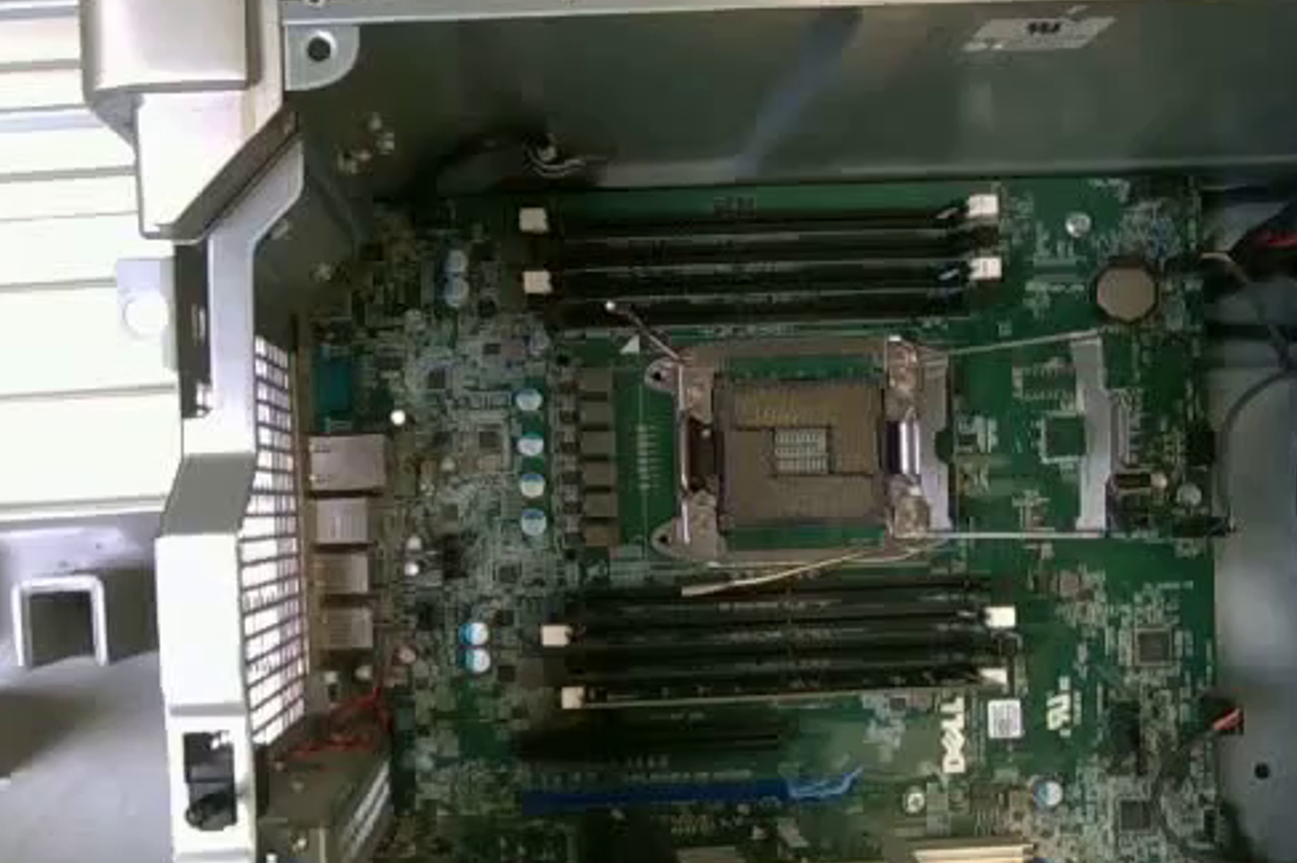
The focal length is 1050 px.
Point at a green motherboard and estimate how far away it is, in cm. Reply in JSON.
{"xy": [794, 502], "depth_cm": 35.5}
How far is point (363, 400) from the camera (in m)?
0.358
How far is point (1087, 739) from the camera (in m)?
0.362
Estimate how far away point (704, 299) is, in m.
0.357
